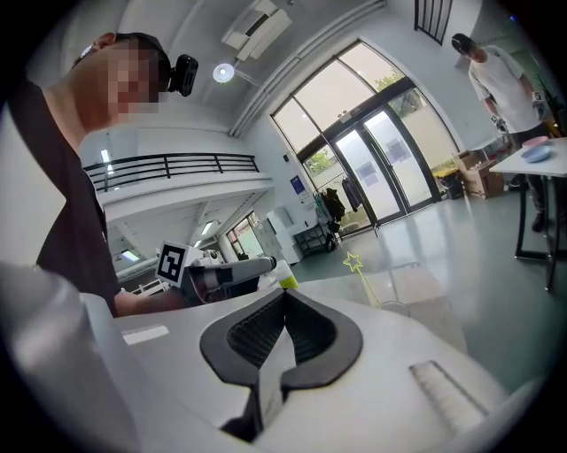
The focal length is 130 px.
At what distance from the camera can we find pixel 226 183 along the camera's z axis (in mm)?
2816

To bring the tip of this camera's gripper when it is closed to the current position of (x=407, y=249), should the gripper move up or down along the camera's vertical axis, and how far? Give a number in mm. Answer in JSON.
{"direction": "down", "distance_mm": 302}

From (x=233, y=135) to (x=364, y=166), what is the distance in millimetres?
4048

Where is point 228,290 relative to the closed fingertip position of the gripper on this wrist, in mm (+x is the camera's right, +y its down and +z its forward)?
(-86, 56, 86)

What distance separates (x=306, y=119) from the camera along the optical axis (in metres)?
2.996

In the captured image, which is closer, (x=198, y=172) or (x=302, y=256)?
(x=198, y=172)

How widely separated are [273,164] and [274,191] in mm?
804

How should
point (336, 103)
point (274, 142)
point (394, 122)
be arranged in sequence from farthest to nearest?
point (274, 142)
point (336, 103)
point (394, 122)

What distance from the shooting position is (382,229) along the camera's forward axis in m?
2.518

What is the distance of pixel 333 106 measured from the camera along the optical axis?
8.331 ft

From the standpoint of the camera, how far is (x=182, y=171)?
2.354 m

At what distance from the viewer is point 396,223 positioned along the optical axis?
92.18 inches

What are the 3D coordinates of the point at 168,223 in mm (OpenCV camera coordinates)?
(-3088, 6, 2874)

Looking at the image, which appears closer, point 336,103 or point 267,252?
point 336,103

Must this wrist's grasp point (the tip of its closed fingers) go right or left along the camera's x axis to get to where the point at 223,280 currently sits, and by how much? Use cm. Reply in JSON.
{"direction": "left", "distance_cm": 8.4}

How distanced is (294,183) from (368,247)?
234.9 centimetres

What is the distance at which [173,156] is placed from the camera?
222.6cm

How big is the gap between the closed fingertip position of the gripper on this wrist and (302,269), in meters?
2.971

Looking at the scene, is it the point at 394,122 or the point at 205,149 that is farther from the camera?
the point at 205,149

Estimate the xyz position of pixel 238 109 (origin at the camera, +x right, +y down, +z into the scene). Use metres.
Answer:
(-1.588, -3.867, 3.578)

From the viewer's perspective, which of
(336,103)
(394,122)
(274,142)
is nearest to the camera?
(394,122)

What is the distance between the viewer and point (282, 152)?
11.181ft

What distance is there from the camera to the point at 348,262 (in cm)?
207.9

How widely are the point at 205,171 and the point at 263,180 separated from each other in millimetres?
1574

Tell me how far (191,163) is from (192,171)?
0.811ft

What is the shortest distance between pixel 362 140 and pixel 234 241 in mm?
5837

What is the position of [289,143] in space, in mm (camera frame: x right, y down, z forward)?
(100, -2231, 3425)
